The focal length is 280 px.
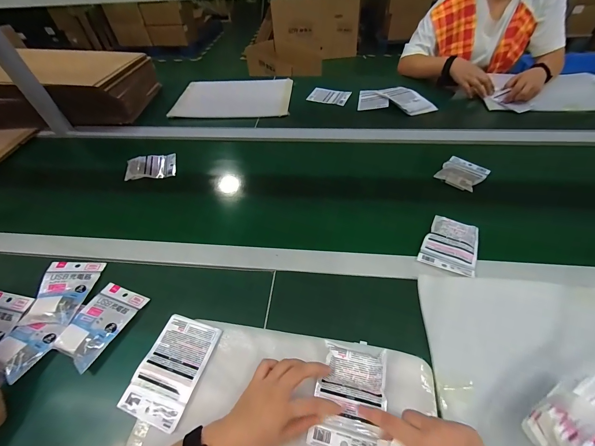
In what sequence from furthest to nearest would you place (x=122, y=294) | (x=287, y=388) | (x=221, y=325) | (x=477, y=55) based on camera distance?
(x=477, y=55) → (x=122, y=294) → (x=221, y=325) → (x=287, y=388)

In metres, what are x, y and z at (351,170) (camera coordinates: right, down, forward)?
(0.169, -0.164, 0.868)

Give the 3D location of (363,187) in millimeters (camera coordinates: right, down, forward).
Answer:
(210, -113, 870)

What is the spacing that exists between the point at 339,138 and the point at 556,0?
33.44 inches

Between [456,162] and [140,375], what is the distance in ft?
2.71

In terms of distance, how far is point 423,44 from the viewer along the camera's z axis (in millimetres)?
1007

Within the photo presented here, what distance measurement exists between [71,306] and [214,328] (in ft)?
0.89

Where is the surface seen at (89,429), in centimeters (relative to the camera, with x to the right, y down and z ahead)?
(-38.1, 38.0, 50.7)

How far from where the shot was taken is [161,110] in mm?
1086

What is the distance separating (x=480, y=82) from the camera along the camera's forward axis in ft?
2.88

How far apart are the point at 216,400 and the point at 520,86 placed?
1.13m

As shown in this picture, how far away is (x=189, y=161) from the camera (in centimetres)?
99.8

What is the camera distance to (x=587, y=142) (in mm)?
841

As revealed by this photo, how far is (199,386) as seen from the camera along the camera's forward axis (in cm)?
40.5

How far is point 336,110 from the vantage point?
36.36 inches

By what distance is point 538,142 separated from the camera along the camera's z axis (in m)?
0.87

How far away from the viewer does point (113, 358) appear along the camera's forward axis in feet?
1.81

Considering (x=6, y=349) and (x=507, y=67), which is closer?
(x=6, y=349)

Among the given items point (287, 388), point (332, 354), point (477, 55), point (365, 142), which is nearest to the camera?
point (287, 388)

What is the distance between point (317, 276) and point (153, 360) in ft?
1.12

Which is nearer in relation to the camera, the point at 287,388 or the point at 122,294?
the point at 287,388

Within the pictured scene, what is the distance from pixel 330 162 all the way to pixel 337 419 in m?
0.68

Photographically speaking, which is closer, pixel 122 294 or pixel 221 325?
pixel 221 325
